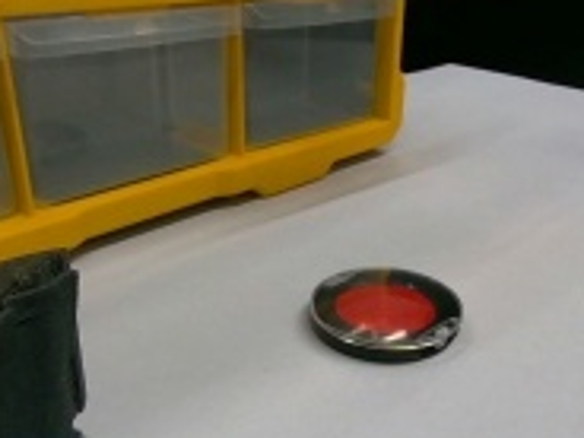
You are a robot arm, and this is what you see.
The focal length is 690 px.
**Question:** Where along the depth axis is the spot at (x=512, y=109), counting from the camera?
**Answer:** About 596 mm.

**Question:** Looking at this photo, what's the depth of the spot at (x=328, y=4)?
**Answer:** About 391 mm.

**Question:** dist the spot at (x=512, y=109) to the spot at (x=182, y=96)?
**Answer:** About 346 mm.

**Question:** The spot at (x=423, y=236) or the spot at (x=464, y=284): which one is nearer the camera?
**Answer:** The spot at (x=464, y=284).

